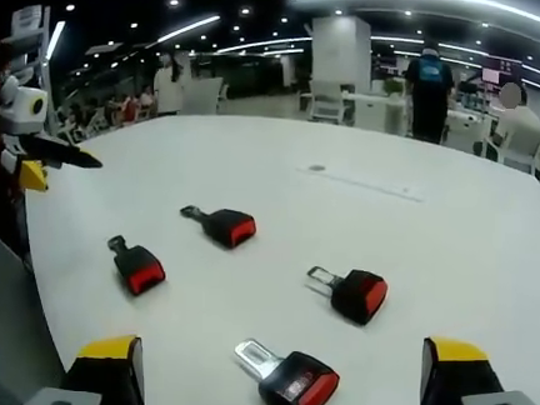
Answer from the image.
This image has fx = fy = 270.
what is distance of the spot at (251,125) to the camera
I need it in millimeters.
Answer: 1293
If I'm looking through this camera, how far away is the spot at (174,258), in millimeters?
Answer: 344
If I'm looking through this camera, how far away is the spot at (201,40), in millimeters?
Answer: 5946
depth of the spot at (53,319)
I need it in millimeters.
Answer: 226
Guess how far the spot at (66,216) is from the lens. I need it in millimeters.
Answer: 487
